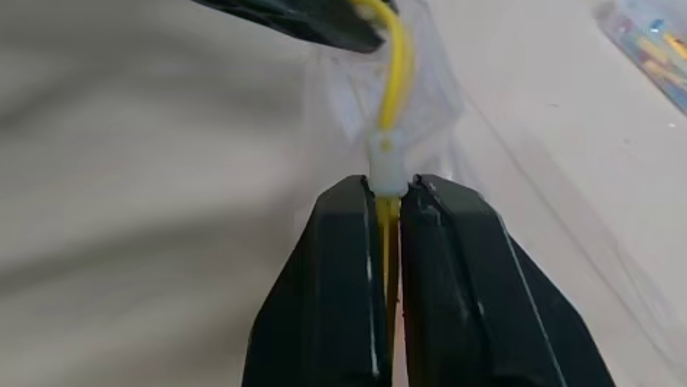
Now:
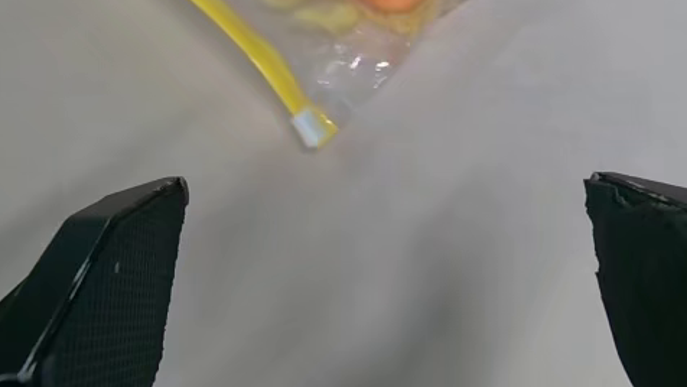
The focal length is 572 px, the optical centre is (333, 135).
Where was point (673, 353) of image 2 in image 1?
on the gripper
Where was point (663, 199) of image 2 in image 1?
on the gripper
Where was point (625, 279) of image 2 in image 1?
on the gripper
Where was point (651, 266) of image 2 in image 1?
on the gripper
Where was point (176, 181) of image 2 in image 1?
on the gripper
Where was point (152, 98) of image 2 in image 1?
out of view
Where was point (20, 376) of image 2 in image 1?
on the gripper
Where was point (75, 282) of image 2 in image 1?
on the gripper
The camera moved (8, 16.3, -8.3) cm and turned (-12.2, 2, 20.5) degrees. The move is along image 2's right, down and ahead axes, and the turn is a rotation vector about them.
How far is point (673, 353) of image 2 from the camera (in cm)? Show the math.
Same point in image 1: it moves with the camera, so can't triangulate
Depth ~ 7.0 cm
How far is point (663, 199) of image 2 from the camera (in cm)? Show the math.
Same point in image 1: it moves with the camera, so can't triangulate
Depth ~ 7.8 cm
